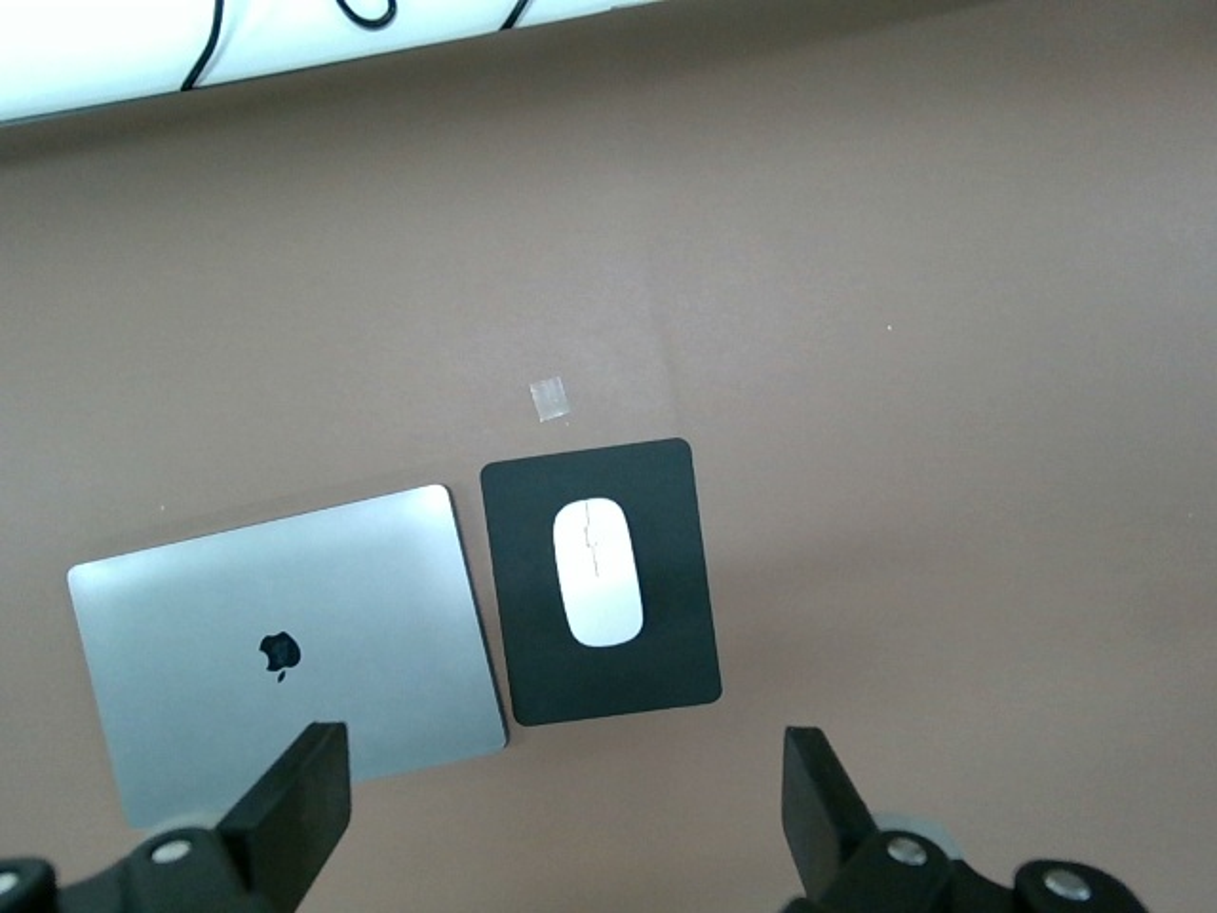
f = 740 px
### what move in the camera's directions, left/right, up/down and forward/back, gets the mouse at (594,550) to where the silver laptop at (234,638) is?
A: left by 276 mm, up by 69 mm, forward by 8 mm
B: right by 276 mm, down by 69 mm, forward by 8 mm
C: left by 276 mm, down by 69 mm, forward by 8 mm
D: right by 276 mm, up by 69 mm, forward by 8 mm
C

### Compared with 100 mm, is the mouse narrower?
A: Yes
B: No
A

